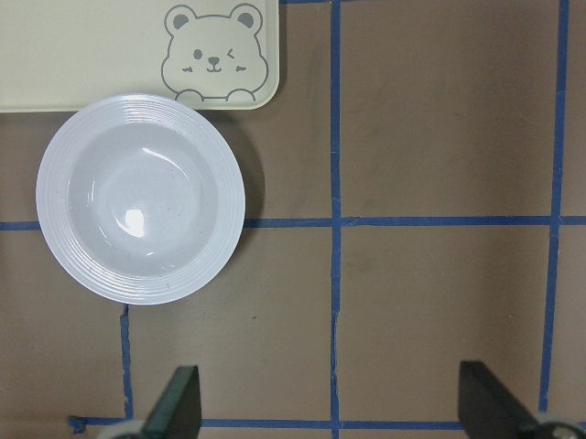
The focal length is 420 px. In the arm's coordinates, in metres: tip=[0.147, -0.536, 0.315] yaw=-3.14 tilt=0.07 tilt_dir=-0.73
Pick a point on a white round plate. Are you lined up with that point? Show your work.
White round plate: pixel (141, 187)
Where the gripper would land: (321, 257)
Offset right in the image ≈ -0.200 m
Offset up in the image ≈ 0.080 m
Image right, in the arm's axes = (cos(yaw), sin(yaw)) = (cos(-3.14), sin(-3.14)) = (-1.000, -0.002)
Image up, in the arm's axes = (-sin(yaw), cos(yaw)) = (0.002, -1.000)
Move = offset right * image right + offset up * image up = -0.200 * (-1.000, -0.002) + 0.080 * (0.002, -1.000) = (0.200, -0.080) m
New position = tip + move = (0.147, -0.536) + (0.200, -0.080) = (0.347, -0.616) m
Length of the move = sqrt(0.200^2 + (-0.080)^2) = 0.215 m
Lined up (within 0.02 m)? 0.215 >= 0.02, so no
